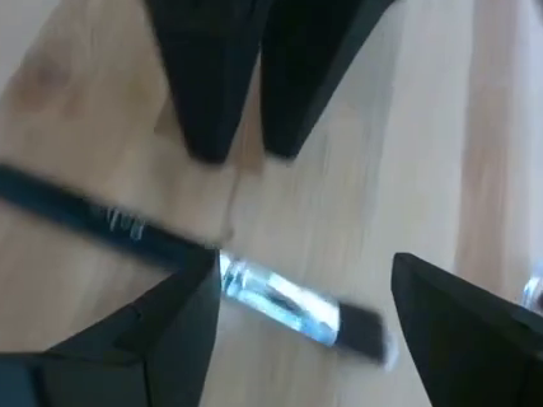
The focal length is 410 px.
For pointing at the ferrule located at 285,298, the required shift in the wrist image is down.
